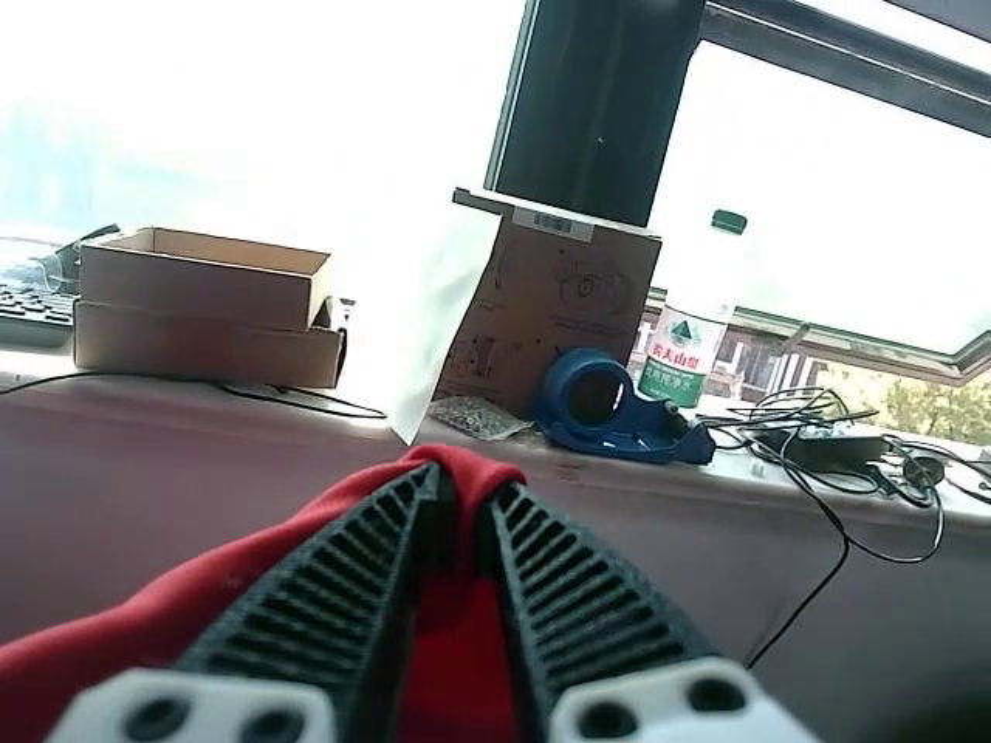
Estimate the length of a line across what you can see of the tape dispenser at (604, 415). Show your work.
True size ≈ 12.8 cm
Endpoints: (547, 373), (666, 462)
Apparent size = √((666 - 547)² + (462 - 373)²) = 149 px
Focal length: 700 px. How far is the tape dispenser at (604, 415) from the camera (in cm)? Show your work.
Depth = focal length × true size / apparent size = 700 × 12.8 / 149 = 60.1 cm
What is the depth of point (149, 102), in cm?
76.4
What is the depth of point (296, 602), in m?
0.093
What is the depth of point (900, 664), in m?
0.713
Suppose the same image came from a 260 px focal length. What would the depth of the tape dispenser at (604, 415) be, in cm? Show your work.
Depth = focal length × true size / apparent size = 260 × 12.8 / 149 = 22.3 cm
